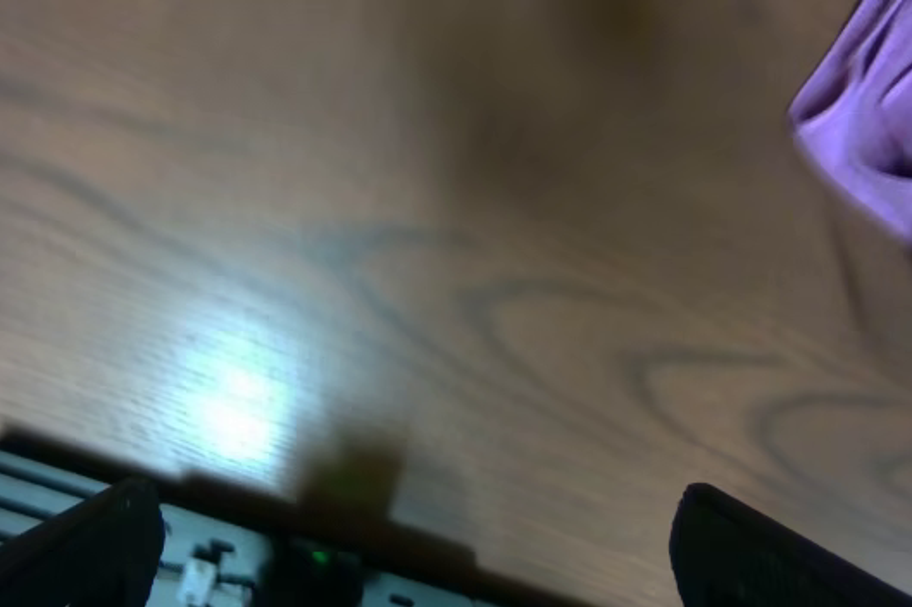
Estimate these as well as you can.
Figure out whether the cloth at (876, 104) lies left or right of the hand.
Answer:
right
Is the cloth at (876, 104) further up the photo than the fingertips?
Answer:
yes
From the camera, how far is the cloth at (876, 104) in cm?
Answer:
32.3
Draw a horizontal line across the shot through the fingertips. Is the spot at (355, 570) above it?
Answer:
no
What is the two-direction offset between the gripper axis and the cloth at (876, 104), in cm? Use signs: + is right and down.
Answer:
(27.1, -3.9)
